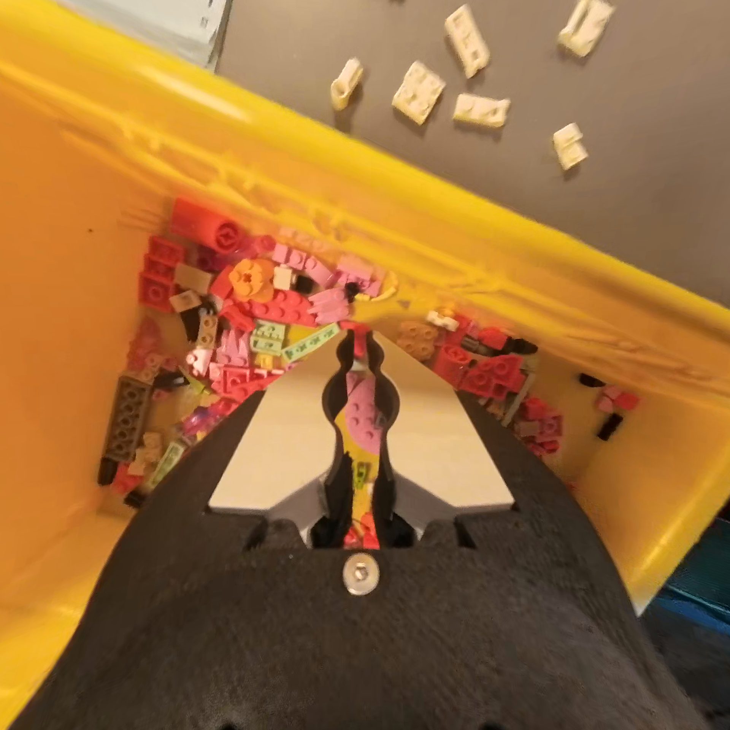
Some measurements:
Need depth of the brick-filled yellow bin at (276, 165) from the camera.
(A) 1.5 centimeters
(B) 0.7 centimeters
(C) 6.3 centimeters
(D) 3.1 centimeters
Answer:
C
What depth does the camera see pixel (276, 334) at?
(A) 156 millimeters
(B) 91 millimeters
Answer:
A
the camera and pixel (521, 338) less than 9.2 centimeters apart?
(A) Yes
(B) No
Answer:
B
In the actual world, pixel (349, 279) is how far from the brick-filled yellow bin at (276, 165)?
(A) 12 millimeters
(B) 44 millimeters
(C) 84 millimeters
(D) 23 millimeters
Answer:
C
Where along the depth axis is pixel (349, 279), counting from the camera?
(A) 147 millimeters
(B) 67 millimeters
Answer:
A
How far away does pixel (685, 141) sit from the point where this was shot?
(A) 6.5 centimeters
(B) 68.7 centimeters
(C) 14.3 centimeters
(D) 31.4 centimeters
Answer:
C
